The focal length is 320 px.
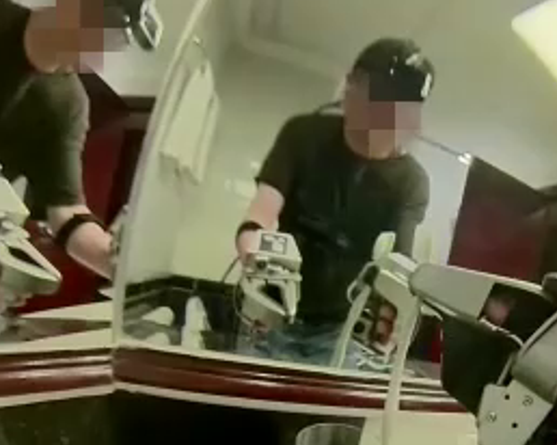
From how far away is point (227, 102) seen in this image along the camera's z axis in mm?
1801

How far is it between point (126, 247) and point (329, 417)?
235 mm

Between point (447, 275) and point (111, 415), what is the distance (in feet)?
0.99

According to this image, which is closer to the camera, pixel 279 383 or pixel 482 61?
pixel 279 383

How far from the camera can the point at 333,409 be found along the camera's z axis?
26.4cm

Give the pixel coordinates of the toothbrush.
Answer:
(389, 394)

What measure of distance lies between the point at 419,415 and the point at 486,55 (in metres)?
1.63

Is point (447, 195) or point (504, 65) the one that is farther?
point (447, 195)

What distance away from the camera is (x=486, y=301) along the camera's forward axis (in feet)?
0.55

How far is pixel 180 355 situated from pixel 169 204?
1.18 metres

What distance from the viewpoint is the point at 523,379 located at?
0.402ft

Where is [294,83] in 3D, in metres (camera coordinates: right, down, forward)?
(0.061, -0.751, 1.841)

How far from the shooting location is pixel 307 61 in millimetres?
1862

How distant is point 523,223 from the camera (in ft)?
5.51

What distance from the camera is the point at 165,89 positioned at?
0.30 metres

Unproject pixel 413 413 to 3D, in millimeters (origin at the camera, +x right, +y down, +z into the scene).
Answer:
(129, 189, 266)

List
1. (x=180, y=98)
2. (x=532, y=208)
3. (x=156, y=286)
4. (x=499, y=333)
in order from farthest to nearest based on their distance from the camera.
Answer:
(x=532, y=208) → (x=156, y=286) → (x=180, y=98) → (x=499, y=333)

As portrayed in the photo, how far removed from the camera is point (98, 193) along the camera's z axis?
2054 millimetres
